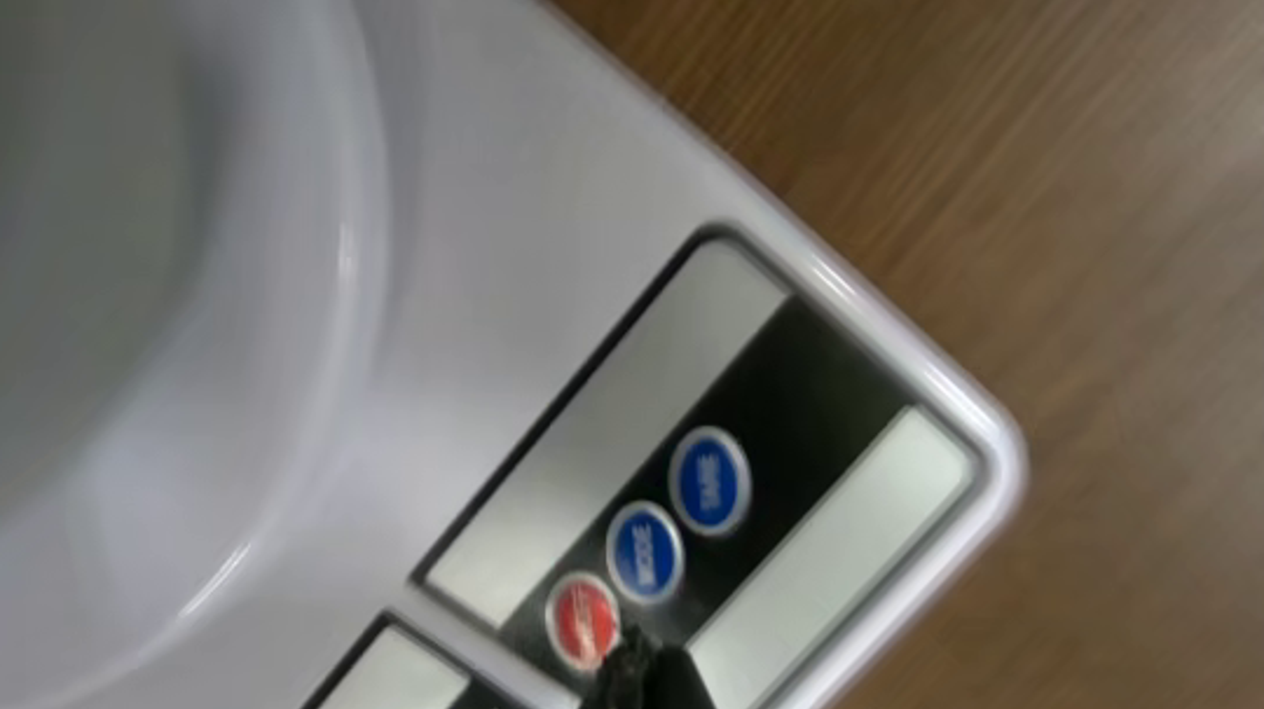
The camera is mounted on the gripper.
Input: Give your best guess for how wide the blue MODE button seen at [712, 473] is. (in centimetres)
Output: approximately 1.1 centimeters
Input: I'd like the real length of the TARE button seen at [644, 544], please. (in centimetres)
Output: approximately 1.6 centimeters
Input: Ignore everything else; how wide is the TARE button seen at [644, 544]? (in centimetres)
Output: approximately 1.1 centimeters
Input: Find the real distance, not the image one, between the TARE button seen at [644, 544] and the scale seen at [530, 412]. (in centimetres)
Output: approximately 2.5 centimeters
